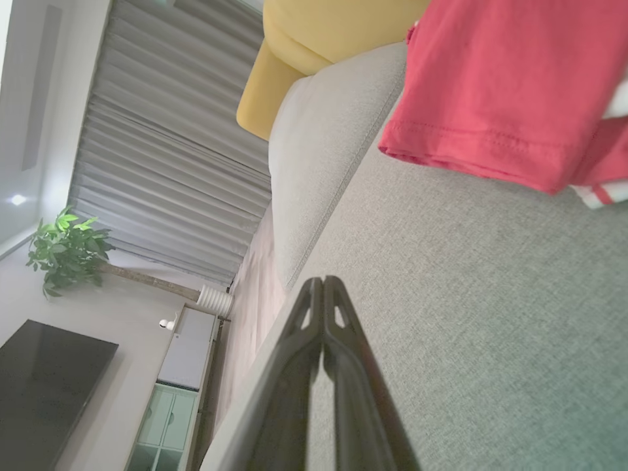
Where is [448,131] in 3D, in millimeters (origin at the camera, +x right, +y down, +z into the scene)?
(79, -61, 193)

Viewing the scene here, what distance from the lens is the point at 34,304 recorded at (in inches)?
109.10

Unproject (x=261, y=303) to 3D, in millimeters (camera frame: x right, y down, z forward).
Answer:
(-376, 497, 2310)

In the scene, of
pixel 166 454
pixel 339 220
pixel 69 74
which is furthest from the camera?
pixel 69 74

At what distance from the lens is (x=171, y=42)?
3.234 metres

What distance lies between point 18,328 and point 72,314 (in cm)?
40.5

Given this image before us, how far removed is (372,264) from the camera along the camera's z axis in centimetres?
26.0

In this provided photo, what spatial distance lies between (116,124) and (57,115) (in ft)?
1.866

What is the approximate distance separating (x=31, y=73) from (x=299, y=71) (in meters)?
2.438

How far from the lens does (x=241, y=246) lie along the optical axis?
4181 mm

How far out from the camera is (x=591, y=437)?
101 mm

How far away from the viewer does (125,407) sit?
2316mm

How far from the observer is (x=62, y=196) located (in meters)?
3.671

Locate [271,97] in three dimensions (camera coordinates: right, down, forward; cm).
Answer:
(-33.9, -110.7, 269.3)

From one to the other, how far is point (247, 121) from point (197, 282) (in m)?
2.231

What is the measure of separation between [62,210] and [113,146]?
101.4 cm

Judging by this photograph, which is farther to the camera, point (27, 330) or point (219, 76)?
point (219, 76)

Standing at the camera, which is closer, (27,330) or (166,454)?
(166,454)

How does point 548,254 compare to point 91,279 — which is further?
point 91,279

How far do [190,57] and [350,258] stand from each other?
3.695 m

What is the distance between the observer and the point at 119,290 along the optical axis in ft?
11.017

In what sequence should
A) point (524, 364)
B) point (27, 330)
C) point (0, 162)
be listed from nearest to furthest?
point (524, 364) < point (27, 330) < point (0, 162)

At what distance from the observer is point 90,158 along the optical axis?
3.575 m
